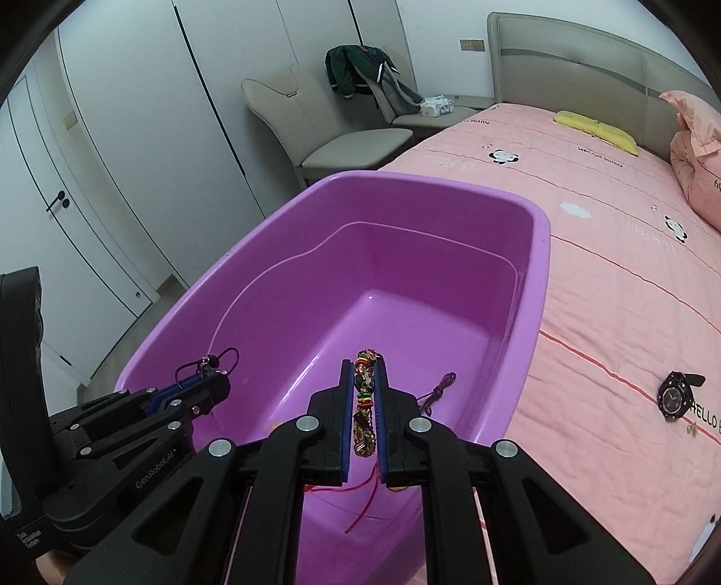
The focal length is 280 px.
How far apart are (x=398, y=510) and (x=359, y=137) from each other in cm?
128.3

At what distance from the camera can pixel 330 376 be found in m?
0.343

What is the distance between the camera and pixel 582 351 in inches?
10.97

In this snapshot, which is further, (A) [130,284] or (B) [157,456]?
(A) [130,284]

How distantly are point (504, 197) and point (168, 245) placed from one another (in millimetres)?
1257

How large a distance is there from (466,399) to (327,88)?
1581mm

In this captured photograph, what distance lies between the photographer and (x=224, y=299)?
0.242 meters

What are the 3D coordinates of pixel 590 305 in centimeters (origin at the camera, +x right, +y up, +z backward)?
(34.8, 0.3, -31.7)

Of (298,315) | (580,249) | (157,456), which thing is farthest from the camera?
(580,249)

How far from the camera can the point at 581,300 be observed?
32.6cm

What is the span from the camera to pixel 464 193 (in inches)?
9.25

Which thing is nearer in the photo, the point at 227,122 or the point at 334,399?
the point at 334,399

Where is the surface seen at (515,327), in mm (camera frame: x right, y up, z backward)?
(82, -11, -133)

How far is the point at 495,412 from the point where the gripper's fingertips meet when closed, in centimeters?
6.3

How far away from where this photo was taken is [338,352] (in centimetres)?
36.4

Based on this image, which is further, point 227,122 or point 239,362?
point 227,122

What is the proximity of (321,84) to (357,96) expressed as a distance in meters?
0.365

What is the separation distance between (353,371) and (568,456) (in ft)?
0.931

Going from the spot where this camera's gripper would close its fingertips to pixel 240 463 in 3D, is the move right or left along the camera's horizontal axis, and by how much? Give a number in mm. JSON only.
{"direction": "left", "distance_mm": 36}

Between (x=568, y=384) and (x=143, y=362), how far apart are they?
0.449 meters

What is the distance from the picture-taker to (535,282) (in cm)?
14.8

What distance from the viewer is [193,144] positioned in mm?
848

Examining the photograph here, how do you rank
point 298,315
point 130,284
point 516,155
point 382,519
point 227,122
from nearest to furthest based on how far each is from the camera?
point 382,519
point 298,315
point 516,155
point 227,122
point 130,284

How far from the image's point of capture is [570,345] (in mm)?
289

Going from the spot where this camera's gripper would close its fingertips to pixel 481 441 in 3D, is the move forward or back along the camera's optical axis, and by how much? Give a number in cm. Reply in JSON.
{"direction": "back", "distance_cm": 2.8}

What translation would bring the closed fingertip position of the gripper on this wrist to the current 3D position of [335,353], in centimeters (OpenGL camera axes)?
(-3.7, -2.5, -23.4)

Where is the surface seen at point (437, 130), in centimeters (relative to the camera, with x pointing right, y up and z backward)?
(34.6, 81.4, -105.3)
